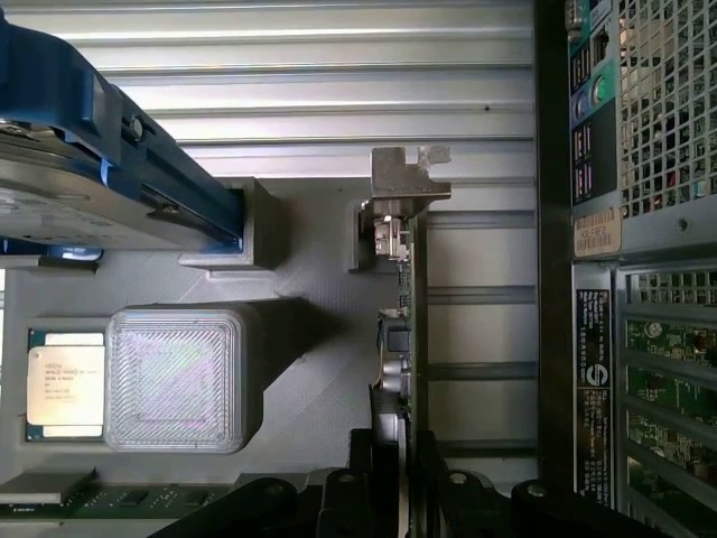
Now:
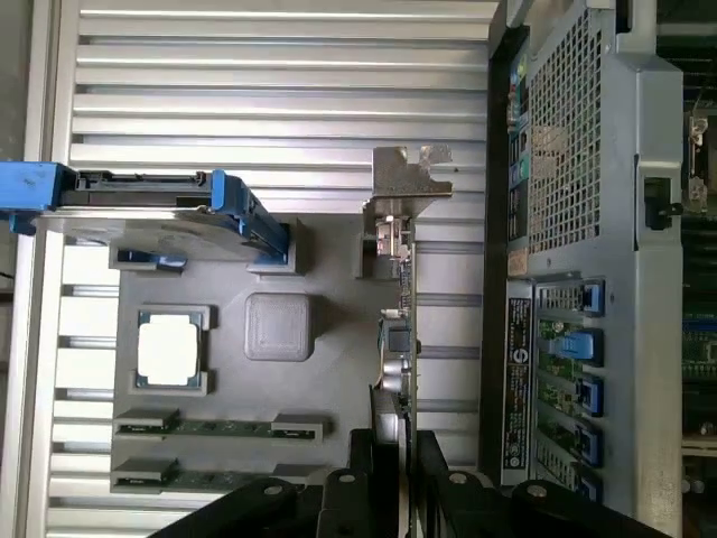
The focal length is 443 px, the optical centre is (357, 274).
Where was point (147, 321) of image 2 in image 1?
[41, 342]
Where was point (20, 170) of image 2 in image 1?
out of view
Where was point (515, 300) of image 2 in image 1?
[586, 293]
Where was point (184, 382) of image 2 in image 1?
[97, 432]
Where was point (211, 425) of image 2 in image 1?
[139, 495]
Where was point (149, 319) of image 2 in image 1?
[44, 340]
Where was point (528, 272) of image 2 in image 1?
[621, 248]
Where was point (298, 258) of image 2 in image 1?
[259, 243]
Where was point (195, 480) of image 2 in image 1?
out of view
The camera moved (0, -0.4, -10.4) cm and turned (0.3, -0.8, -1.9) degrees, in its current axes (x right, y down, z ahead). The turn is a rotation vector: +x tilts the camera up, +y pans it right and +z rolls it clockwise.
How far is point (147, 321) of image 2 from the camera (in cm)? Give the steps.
Same point in image 1: (41, 342)
Lens distortion: small
Corrected for the turn = (41, 342) rotated by (-0.3, 0.8, 1.9) degrees = (48, 333)
Disparity in x = 48 - 147 = -99 px
Pixels from centre = 48 - 357 = -309 px
Depth = (focal length * move right - pixels from centre * move ahead) / disparity = (443 * 0 - (-309) * (-10.4)) / (-99) = (0 - 3213.6) / (-99) = -3213.6 / (-99) = 32.5 cm
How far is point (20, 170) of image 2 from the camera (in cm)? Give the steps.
Same point in image 1: out of view, so can't triangulate
Depth: about 17.7 cm
